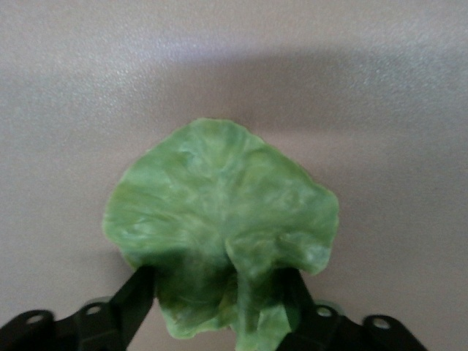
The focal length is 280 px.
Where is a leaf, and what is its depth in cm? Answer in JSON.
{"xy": [219, 204], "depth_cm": 12.5}
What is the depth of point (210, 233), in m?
0.13
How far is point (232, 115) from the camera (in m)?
0.12
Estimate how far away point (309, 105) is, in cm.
12.2
